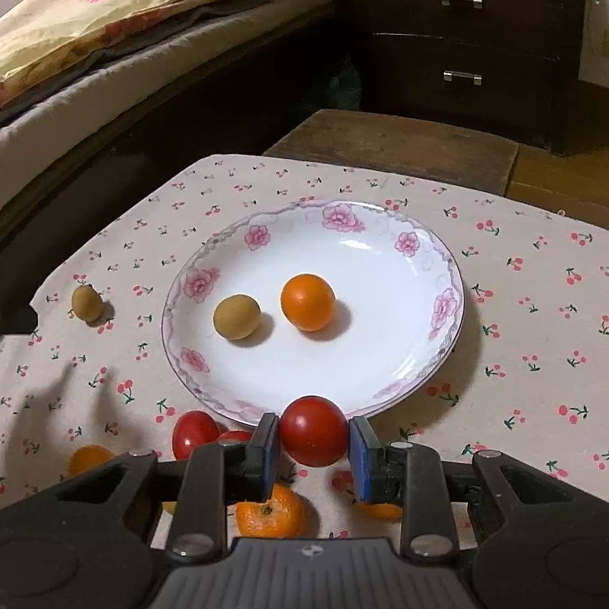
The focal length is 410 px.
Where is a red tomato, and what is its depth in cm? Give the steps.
Pixel: (314, 434)
Endpoints: (313, 396), (313, 466)
Size in the image = 466 - 396 = 70 px
Physical size ≈ 2.5 cm
Depth = focal length × physical size / size in the image = 410 × 2.5 / 70 = 14.6 cm
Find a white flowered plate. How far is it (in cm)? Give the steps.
Pixel: (393, 277)
Endpoints: (161, 322), (464, 299)
Size in the image = √((464 - 161)² + (322 - 299)²) = 304 px
Physical size ≈ 18.0 cm
Depth = focal length × physical size / size in the image = 410 × 18.0 / 304 = 24.3 cm
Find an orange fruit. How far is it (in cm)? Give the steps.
Pixel: (306, 297)
Endpoints: (308, 274), (308, 331)
Size in the image = 331 - 274 = 57 px
Physical size ≈ 3.4 cm
Depth = focal length × physical size / size in the image = 410 × 3.4 / 57 = 24.5 cm
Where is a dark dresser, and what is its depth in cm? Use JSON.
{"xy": [466, 38], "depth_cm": 69.4}
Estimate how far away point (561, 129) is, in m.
0.754
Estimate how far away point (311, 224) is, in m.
0.300
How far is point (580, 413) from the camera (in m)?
0.194
